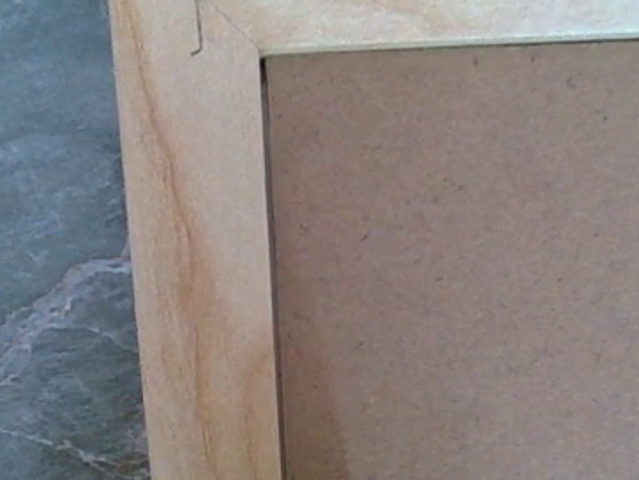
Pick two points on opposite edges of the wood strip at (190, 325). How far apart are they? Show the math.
Real size ≈ 1.5 cm
Opposite edges: (137, 330), (273, 319)
Size in pixels = √((273 - 137)² + (330 - 319)²) = 136 px
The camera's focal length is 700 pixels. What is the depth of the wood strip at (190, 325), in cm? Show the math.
Distance from the camera = focal length · real size / size in pixels = 700 · 1.5 / 136 = 7.7 cm
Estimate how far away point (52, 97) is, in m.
0.085
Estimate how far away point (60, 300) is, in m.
0.090
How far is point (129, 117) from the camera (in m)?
0.072
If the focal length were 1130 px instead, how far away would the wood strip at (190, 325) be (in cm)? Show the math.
Distance from the camera = focal length · real size / size in pixels = 1130 · 1.5 / 136 = 12.5 cm
